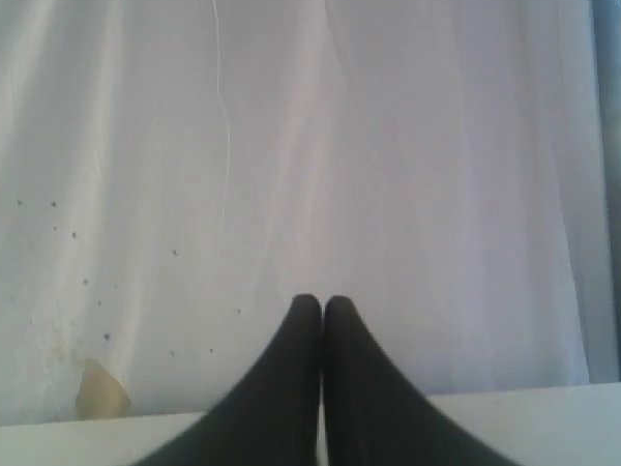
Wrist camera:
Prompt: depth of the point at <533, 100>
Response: It's about 72.6 cm away.

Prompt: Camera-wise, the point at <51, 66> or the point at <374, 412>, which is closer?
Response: Closer: the point at <374, 412>

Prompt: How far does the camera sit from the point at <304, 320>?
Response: Depth: 10.2 cm.

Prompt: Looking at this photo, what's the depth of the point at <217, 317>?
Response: 87.7 cm or so.

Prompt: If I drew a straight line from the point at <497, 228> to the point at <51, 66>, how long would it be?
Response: I'd say 74.8 cm.

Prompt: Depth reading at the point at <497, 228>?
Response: I'd estimate 76.9 cm.

